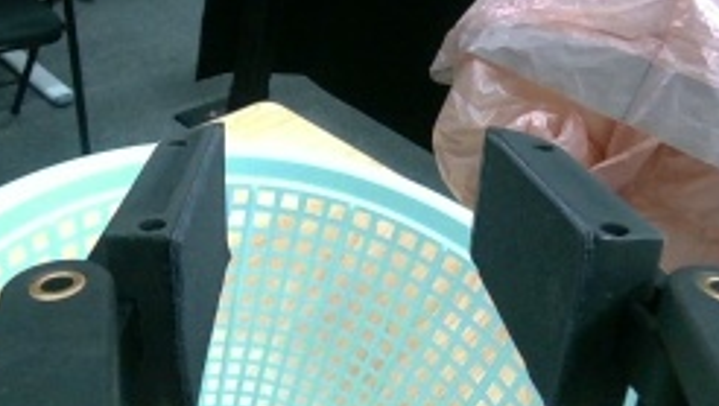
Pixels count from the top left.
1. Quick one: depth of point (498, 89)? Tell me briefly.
Point (498, 89) sits about 310 mm away.
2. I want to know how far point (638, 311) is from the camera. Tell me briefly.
77 mm from the camera.
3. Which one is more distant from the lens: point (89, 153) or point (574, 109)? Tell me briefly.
I'd go with point (89, 153).
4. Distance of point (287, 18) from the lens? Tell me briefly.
I'd estimate 1717 mm.
